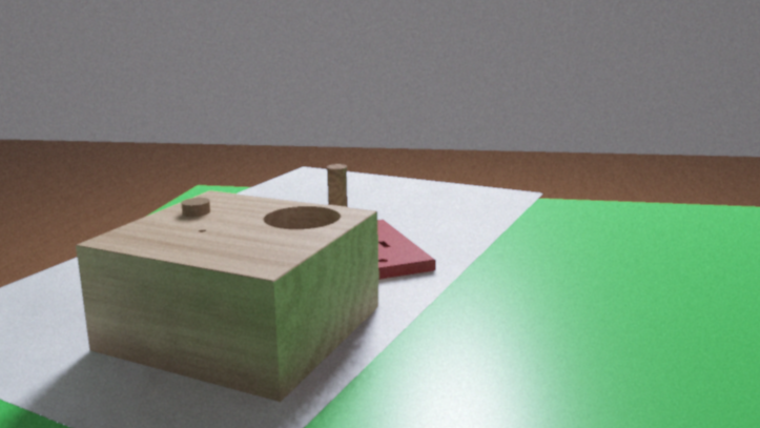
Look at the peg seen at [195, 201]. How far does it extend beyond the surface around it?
0.7 centimeters.

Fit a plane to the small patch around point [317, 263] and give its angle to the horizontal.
90 degrees.

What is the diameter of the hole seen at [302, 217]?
4.5 centimeters.

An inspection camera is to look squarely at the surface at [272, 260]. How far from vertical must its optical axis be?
0 degrees.

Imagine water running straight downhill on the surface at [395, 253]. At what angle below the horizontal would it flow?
0 degrees.

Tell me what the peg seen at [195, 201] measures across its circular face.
1.7 centimeters.

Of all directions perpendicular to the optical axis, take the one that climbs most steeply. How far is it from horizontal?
73 degrees.

